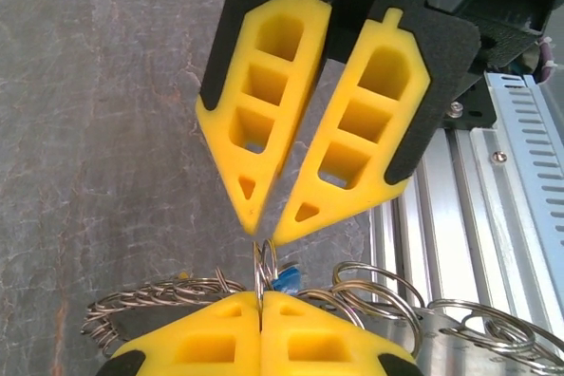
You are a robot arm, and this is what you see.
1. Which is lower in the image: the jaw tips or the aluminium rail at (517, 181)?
In the image, the jaw tips appear lower than the aluminium rail at (517, 181).
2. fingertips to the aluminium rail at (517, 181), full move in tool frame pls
Move 192 millimeters right, 55 millimeters down and 180 millimeters forward.
